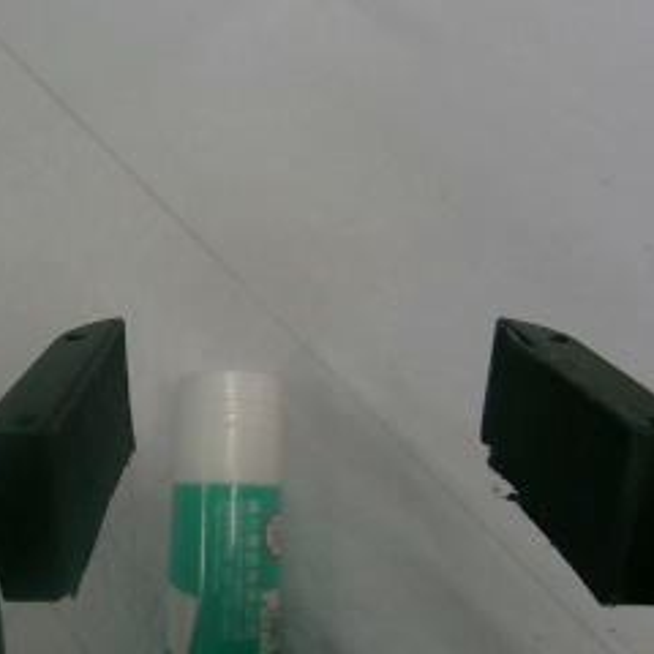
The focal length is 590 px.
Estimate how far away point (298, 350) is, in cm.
16.2
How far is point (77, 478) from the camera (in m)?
0.076
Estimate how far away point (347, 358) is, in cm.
16.0
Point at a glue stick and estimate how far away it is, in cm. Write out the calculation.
Pixel: (224, 491)
Edge pixels: (173, 512), (279, 512)
Apparent size = 279 - 173 = 106 px
Real size: about 2.3 cm
Depth = focal length * real size / apparent size = 590 * 2.3 / 106 = 12.8 cm
